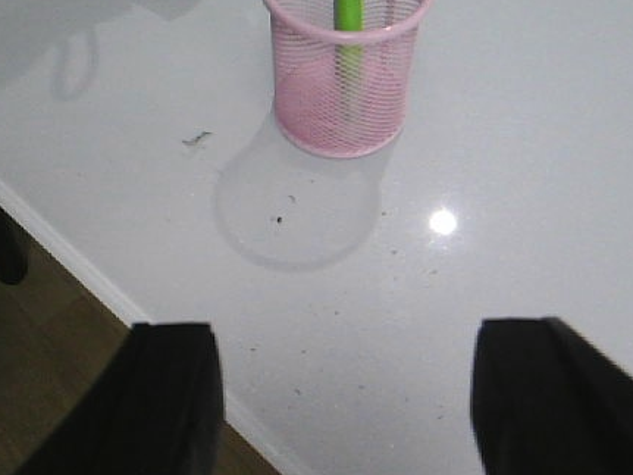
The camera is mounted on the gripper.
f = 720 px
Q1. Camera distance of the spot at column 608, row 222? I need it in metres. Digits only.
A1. 0.397

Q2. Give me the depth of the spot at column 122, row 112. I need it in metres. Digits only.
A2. 0.433

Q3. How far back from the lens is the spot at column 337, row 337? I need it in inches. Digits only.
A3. 14.2

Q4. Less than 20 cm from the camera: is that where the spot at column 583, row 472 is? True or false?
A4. true

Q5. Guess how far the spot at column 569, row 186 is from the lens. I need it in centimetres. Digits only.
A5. 40.9

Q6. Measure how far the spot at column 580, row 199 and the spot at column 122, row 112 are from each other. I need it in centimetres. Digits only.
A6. 27.2

